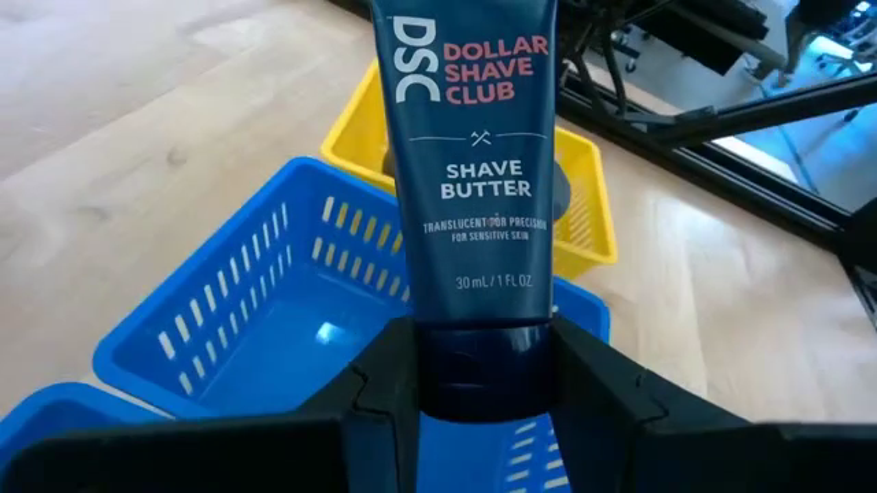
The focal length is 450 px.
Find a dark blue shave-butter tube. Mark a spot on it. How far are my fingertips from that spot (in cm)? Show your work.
Where the fingertips would meet: pixel (483, 329), depth ~ 11.0 cm
Dark blue shave-butter tube: pixel (463, 48), depth ~ 8.8 cm
Forward = object depth - fingertip depth = 8.8 - 11.0 = -2.2 cm
Right of the fingertips ~ -0.6 cm
Down from the fingertips ~ -6.0 cm
Straight-line distance = sqrt(forward**2 + right**2 + down**2) = sqrt((-2.2)**2 + (-0.6)**2 + (-6.0)**2) = 6.4 cm
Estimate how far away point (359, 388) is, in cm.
6.8
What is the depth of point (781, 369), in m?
0.298
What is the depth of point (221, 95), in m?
0.287
